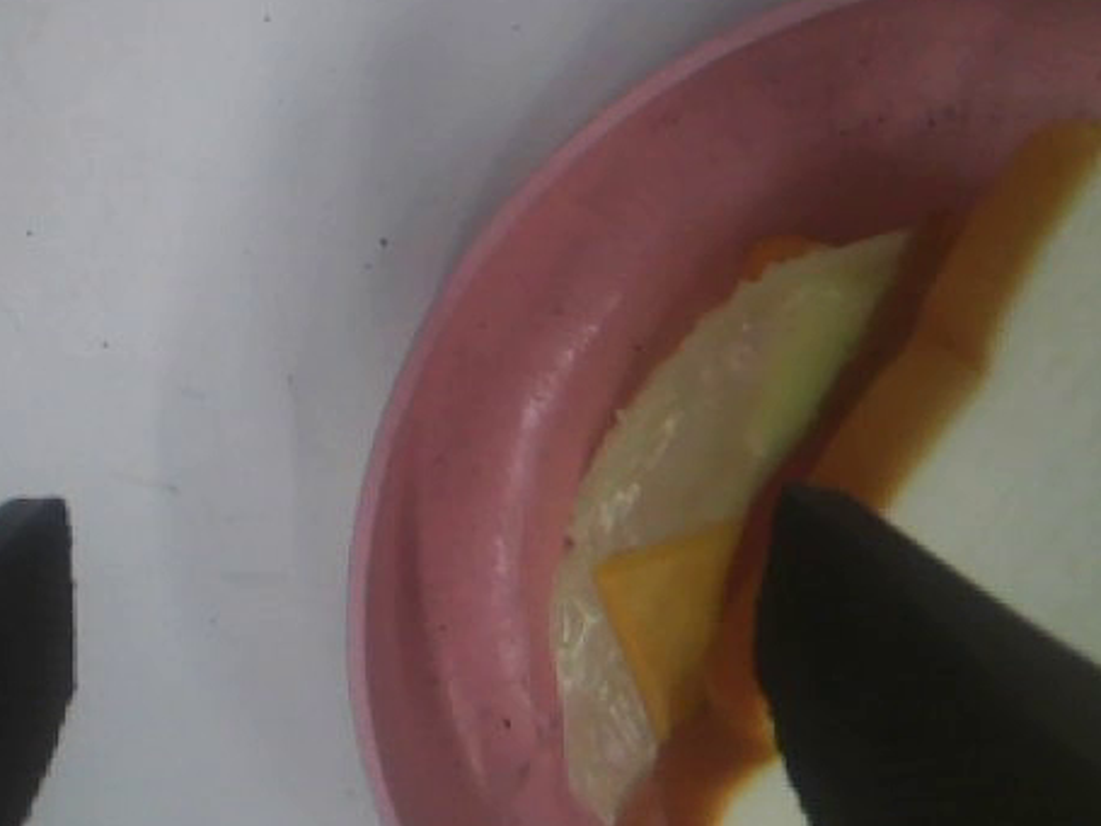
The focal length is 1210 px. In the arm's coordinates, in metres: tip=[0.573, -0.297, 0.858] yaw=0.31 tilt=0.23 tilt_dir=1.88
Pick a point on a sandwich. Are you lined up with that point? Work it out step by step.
Sandwich: pixel (1068, 337)
Spot straight below the gripper: (404, 392)
Error right in the picture: about 0.090 m
Error up in the picture: about 0.015 m
Picture right, in the arm's axes = (cos(yaw), sin(yaw)) = (cos(0.31), sin(0.31)) = (0.952, 0.305)
Picture up, in the arm's axes = (-sin(yaw), cos(yaw)) = (-0.305, 0.952)
Move = error right * picture right + error up * picture up = 0.090 * (0.952, 0.305) + 0.015 * (-0.305, 0.952) = (0.081, 0.042) m
New position = tip + move = (0.573, -0.297) + (0.081, 0.042) = (0.654, -0.255) m
Distance to move = sqrt(0.081^2 + 0.042^2) = 0.091 m
Lined up (within 0.02 m)? 0.091 >= 0.02, so no
